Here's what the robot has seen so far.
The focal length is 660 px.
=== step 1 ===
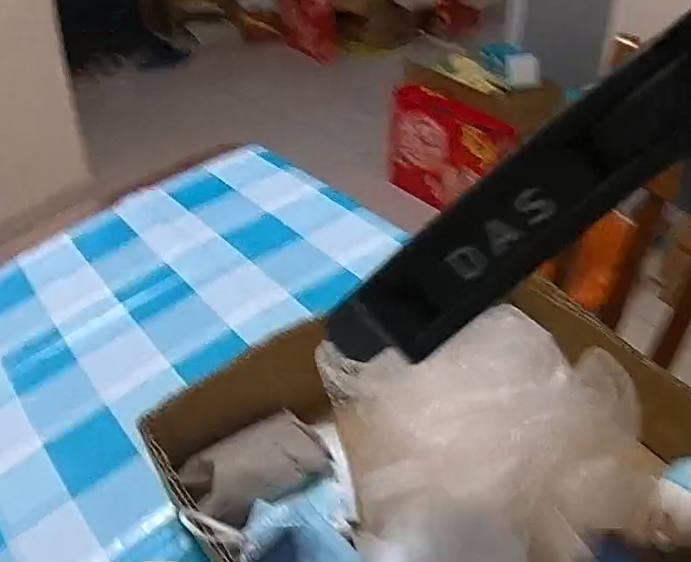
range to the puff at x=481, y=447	23.9 cm
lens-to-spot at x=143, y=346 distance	46.2 cm
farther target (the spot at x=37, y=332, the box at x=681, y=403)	the spot at x=37, y=332
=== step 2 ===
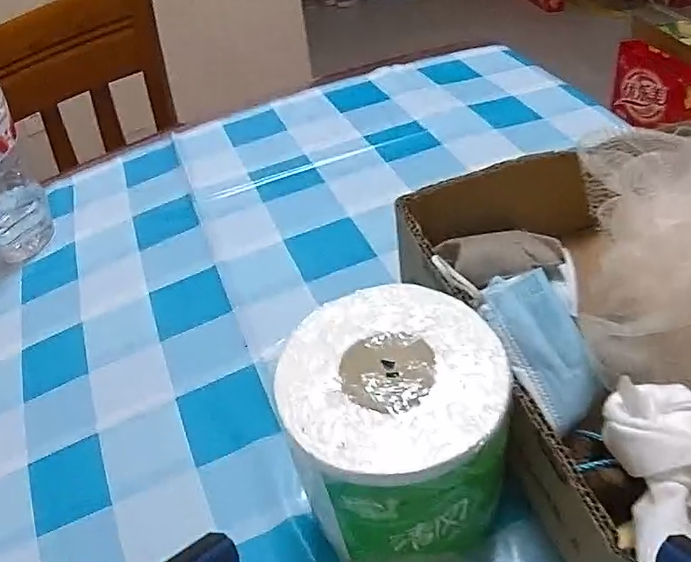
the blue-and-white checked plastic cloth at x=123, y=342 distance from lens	43.1 cm
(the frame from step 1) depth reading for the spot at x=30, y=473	37.9 cm
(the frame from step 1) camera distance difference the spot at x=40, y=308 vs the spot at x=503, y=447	26.8 cm
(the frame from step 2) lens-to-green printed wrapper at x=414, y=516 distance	24.2 cm
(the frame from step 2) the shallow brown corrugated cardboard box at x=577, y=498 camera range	23.0 cm
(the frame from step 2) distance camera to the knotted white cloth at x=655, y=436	23.1 cm
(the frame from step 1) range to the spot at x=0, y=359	46.2 cm
